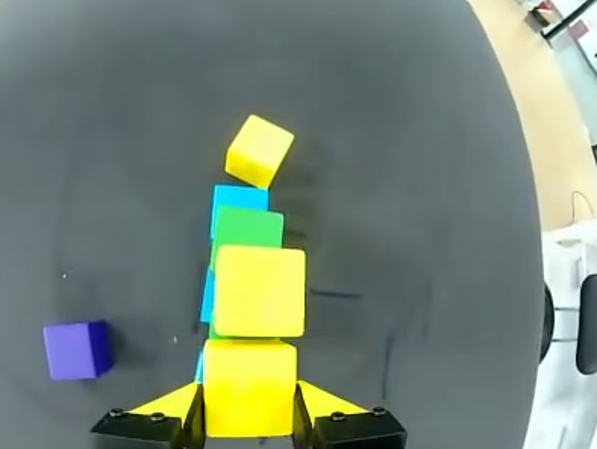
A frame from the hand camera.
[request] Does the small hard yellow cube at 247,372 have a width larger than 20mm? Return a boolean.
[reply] true
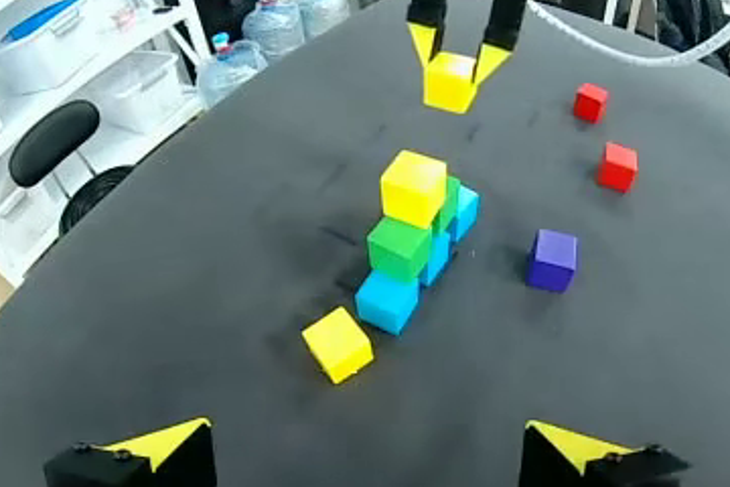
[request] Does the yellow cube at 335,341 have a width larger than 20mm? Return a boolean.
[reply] true
